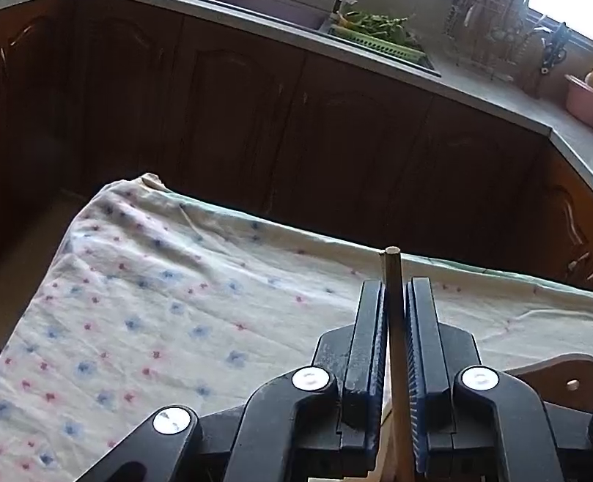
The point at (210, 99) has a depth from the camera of 118.8 cm.
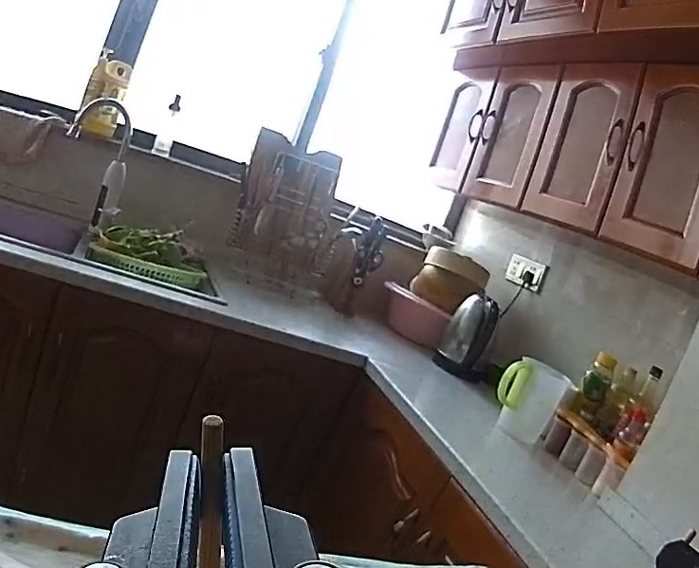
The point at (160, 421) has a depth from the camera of 124.7 cm.
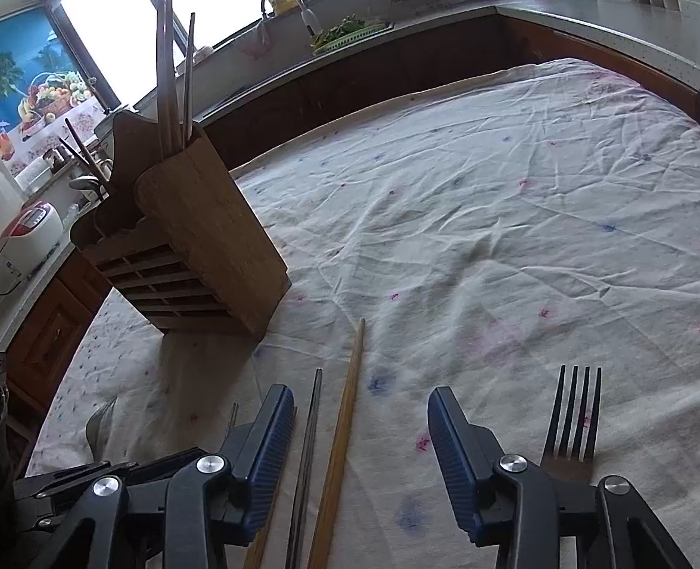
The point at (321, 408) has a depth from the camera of 19.1 cm.
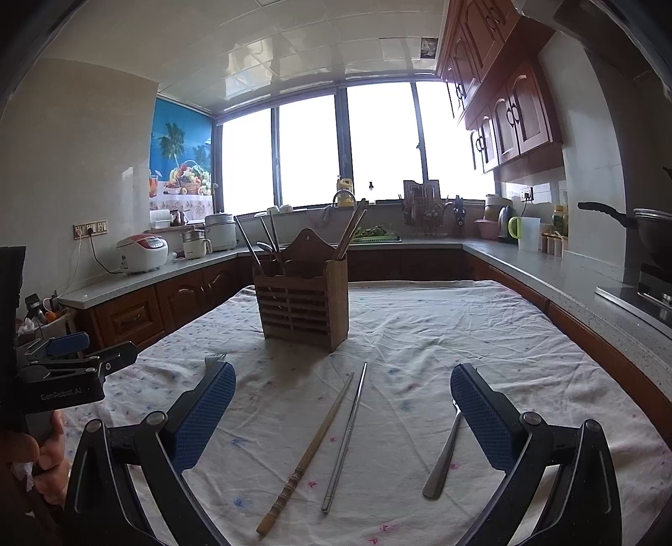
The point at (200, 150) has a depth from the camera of 199.0 cm.
